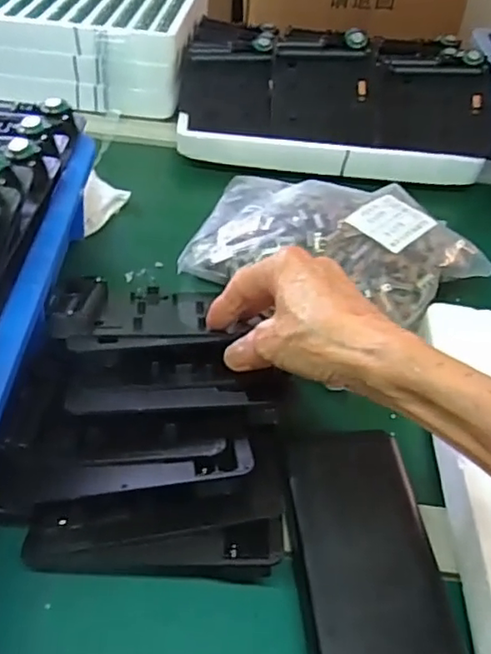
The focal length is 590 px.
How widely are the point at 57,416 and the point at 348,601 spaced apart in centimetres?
18.6

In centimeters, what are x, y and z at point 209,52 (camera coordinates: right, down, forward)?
(-4.1, -31.1, 65.5)

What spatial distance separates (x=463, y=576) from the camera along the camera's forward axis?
1.074ft

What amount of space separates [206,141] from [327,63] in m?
0.16

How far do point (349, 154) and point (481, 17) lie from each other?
1658 mm

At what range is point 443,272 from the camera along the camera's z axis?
47.0 cm

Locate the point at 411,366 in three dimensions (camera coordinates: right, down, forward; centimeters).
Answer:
(7.0, 1.6, 25.2)

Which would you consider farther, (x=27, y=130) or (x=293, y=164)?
(x=293, y=164)

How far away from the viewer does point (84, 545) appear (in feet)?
1.00

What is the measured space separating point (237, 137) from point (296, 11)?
1.37 m

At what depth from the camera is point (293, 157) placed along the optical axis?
621 mm

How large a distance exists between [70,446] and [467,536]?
222 mm

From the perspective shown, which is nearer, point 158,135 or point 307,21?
point 158,135

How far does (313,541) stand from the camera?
319mm

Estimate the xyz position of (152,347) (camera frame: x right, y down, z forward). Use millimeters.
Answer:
(-57, 13, 363)

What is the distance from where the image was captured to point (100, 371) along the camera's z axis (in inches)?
14.40

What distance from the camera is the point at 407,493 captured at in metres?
0.35

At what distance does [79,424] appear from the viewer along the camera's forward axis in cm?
33.9

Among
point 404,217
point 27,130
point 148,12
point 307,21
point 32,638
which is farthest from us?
point 307,21

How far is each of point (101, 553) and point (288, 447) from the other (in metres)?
0.12

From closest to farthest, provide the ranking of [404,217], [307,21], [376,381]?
[376,381], [404,217], [307,21]

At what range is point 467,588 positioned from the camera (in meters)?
0.32

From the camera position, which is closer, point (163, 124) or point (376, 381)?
point (376, 381)
